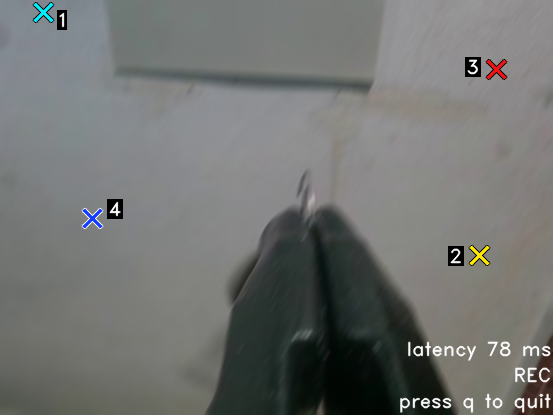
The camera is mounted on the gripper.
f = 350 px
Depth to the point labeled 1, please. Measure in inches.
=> 15.7
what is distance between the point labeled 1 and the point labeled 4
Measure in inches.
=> 10.3
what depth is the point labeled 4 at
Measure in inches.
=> 19.9
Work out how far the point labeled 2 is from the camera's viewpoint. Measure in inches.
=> 17.3
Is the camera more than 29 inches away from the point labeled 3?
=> no
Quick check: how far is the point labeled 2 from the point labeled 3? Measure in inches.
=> 8.7
